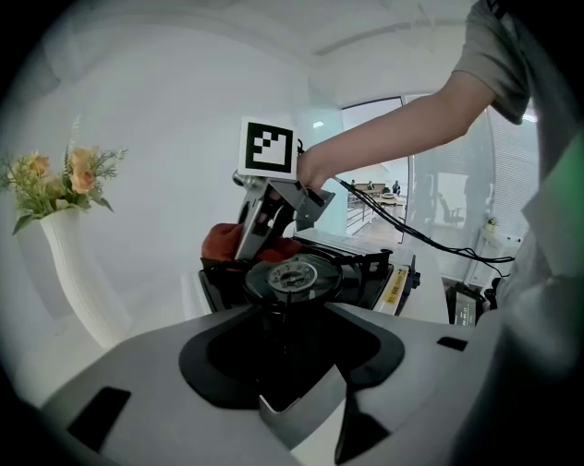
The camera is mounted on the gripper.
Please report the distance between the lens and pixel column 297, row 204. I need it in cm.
The depth is 17.1 centimeters.
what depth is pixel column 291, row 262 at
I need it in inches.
Looks like 8.4 inches.
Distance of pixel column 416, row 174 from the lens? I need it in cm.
I'd estimate 129.2 centimeters.
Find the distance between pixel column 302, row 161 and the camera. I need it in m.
Somewhere near 0.173 meters.
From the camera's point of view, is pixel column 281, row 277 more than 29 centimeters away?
no
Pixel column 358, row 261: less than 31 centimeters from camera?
yes
